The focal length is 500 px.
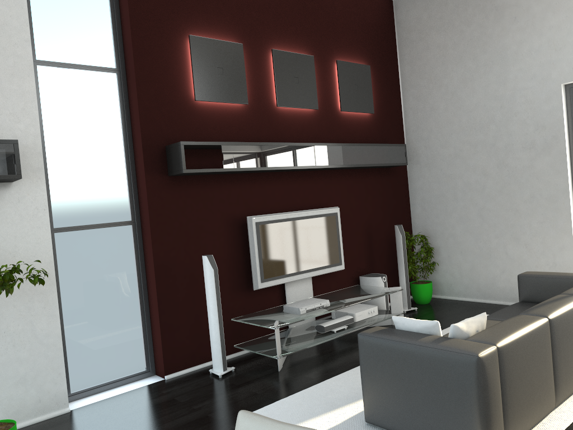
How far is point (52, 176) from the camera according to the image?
4.46 meters

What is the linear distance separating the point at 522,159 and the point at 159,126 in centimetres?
445

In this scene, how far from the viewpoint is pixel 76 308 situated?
179 inches

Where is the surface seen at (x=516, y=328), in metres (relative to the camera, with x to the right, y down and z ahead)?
(1.48, 0.73, 3.20)

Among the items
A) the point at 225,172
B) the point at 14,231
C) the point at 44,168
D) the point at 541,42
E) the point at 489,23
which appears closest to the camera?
the point at 14,231

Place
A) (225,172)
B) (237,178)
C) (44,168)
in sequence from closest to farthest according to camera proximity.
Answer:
1. (44,168)
2. (225,172)
3. (237,178)

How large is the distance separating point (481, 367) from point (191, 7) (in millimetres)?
4404

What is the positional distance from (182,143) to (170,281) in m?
1.37

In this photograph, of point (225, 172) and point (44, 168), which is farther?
point (225, 172)

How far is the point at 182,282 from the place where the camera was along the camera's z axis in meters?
5.02

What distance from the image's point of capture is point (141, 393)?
178 inches

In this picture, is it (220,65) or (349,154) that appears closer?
(220,65)

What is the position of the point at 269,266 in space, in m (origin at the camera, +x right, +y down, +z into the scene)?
(-0.19, 0.57, 5.50)

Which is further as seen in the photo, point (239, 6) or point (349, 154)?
point (349, 154)

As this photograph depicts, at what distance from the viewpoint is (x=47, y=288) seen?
4.19m

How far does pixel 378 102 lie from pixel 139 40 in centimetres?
364

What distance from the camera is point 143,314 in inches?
195

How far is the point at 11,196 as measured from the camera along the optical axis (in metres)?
4.04

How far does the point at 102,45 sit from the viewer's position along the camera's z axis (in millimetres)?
4796

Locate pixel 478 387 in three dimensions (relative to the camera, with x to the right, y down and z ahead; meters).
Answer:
(1.09, 0.98, 2.80)

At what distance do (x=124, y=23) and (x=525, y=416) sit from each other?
473 cm

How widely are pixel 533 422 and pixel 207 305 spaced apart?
9.59 feet

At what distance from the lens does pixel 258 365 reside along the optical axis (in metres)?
4.99
